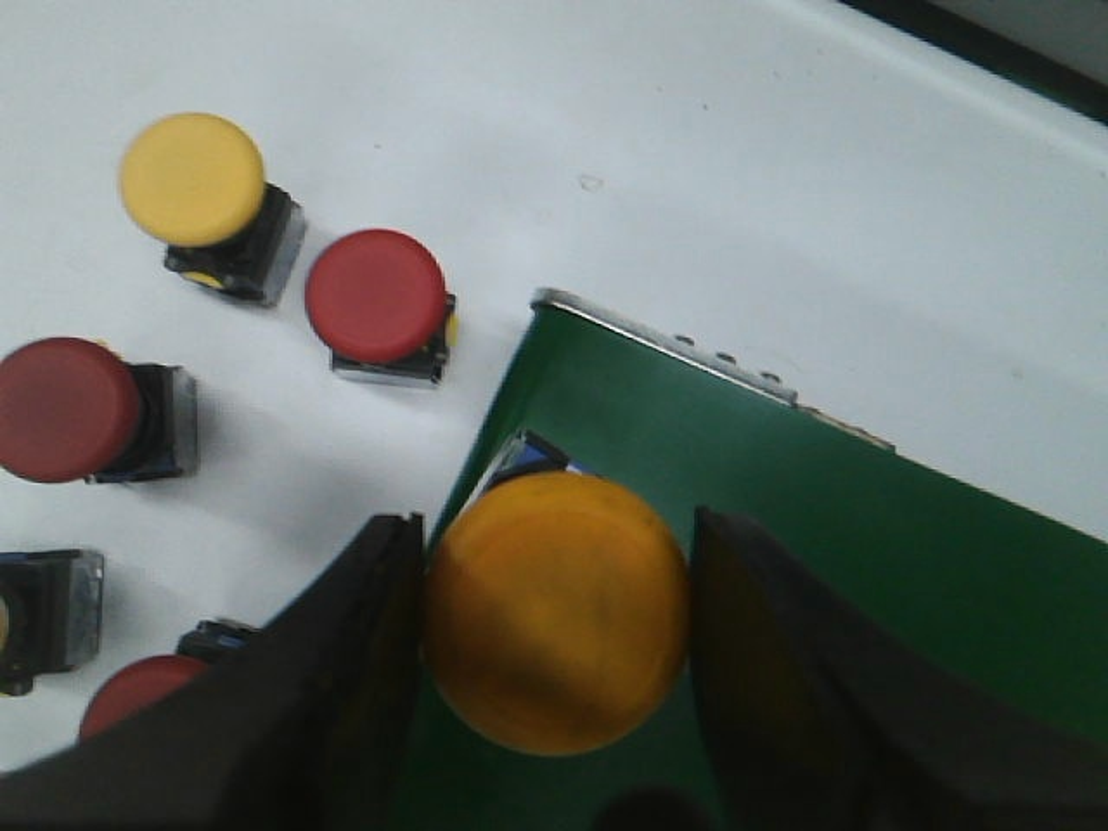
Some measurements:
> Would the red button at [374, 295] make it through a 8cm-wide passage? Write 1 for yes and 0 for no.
1
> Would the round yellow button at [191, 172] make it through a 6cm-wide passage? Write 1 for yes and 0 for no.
1
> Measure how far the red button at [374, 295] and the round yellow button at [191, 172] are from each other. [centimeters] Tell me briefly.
My estimate is 6.0cm.
